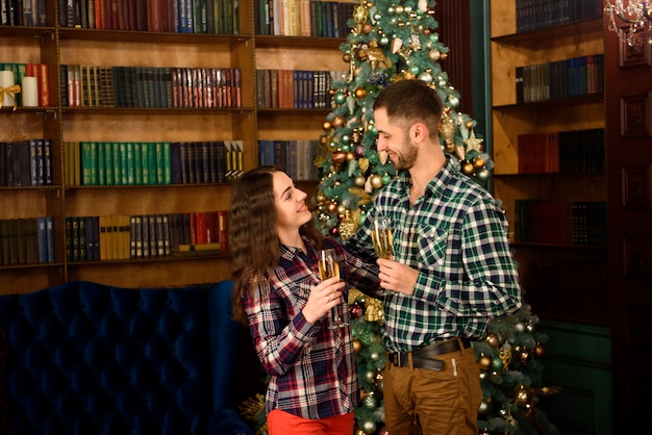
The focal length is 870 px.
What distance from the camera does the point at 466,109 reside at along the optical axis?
5.04 metres

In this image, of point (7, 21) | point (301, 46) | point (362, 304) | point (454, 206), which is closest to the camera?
point (454, 206)

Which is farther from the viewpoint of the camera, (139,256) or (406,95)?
(139,256)

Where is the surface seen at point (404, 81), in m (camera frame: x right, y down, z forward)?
(0.22, -0.38, 2.40)

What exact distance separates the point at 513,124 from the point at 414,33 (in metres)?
1.62

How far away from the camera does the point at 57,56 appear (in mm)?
4594

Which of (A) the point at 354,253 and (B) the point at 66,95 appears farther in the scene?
(B) the point at 66,95

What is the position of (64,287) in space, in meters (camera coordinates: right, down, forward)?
(-0.92, 0.25, 3.04)

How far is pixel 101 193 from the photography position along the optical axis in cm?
502

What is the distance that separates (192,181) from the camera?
16.3ft

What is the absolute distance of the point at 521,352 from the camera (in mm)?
3887

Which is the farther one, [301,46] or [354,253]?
[301,46]

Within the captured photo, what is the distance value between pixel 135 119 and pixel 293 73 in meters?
0.97

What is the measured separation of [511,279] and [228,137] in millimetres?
3307

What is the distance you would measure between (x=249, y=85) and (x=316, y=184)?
0.77 m

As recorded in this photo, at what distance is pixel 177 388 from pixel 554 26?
3.00 metres

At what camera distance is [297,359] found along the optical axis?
2053 mm

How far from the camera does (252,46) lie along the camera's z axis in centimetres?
496

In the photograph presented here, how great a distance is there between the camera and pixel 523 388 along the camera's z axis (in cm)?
387

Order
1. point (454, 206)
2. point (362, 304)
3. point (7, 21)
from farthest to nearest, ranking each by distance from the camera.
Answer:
point (7, 21) > point (362, 304) > point (454, 206)

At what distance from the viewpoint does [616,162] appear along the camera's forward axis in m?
4.15

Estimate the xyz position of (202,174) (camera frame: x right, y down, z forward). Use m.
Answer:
(-0.71, -0.25, 5.01)

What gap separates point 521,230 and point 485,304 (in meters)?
2.95
